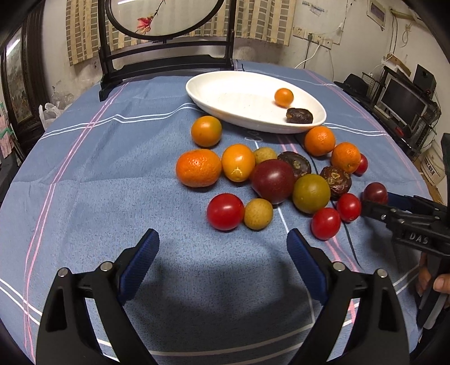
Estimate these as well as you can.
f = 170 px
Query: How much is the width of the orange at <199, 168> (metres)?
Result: 0.042 metres
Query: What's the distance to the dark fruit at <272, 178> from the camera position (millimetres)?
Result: 141 millimetres
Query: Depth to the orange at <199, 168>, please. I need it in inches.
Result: 5.8 inches
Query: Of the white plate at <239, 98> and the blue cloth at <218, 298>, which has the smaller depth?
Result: The blue cloth
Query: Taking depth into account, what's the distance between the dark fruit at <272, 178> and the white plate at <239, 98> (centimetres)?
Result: 22.1 centimetres
